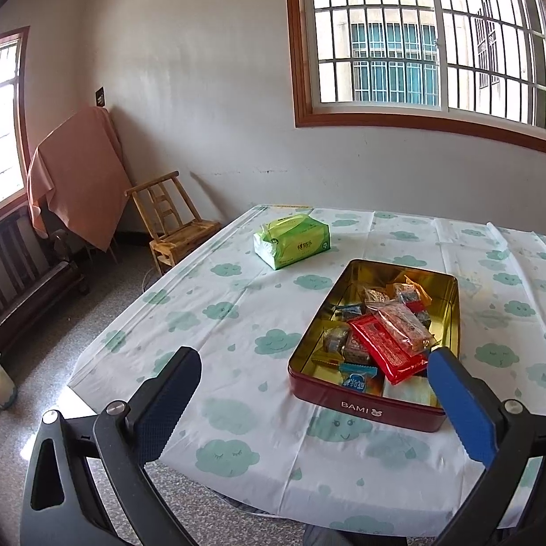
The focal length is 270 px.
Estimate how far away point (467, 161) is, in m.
1.108
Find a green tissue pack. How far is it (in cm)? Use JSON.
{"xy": [286, 240], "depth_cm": 51.8}
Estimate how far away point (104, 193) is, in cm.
158.0
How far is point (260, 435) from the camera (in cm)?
24.6
